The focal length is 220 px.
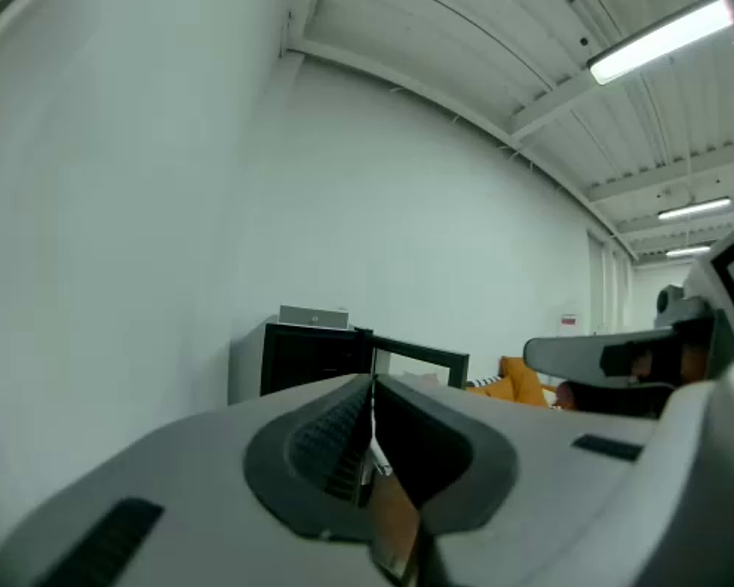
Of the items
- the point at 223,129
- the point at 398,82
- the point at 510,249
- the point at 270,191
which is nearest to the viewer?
the point at 223,129

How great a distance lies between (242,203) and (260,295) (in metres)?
0.465

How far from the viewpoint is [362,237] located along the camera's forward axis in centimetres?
123.4

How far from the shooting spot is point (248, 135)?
948 mm

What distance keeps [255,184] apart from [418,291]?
110.6 centimetres

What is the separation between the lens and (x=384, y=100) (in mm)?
1301

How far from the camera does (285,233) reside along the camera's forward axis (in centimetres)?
108.2

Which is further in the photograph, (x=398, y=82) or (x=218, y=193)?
(x=398, y=82)

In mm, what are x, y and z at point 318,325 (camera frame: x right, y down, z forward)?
(-169, 112, 770)

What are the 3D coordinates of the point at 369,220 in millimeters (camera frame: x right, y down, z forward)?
(17, -427, 1251)

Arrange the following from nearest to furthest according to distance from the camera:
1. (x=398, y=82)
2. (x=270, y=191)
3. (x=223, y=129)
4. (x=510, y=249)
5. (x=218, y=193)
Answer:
1. (x=223, y=129)
2. (x=218, y=193)
3. (x=270, y=191)
4. (x=398, y=82)
5. (x=510, y=249)

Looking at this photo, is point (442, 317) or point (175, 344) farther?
point (442, 317)

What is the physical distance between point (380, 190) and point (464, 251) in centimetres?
74.6

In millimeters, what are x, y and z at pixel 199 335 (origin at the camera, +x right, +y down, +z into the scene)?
(-739, 208, 868)

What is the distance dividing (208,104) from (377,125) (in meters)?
1.137

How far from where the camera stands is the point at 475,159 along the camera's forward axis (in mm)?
1601

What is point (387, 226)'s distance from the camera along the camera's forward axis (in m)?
1.292

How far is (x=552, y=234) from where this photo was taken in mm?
2001

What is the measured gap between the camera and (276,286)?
106.4cm

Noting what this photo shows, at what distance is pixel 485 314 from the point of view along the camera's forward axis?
61.91 inches

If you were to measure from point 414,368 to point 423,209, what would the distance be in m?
1.084

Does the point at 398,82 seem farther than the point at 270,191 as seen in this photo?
Yes

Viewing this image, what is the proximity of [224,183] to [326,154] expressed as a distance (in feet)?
1.991
